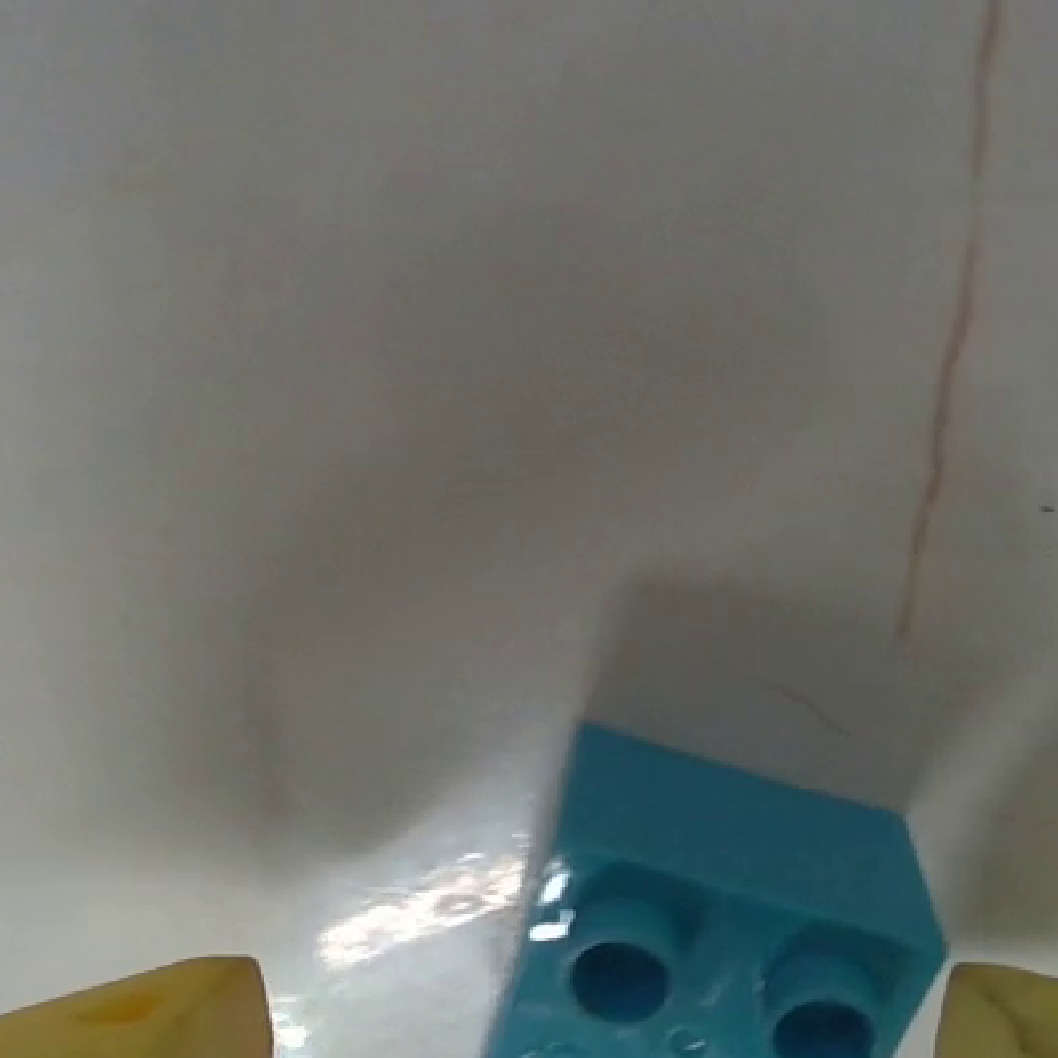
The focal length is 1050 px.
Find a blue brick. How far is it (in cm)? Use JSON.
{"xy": [718, 907], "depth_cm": 7.9}
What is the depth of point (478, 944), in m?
0.106
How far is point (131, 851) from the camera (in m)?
0.106
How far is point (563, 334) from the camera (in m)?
0.083
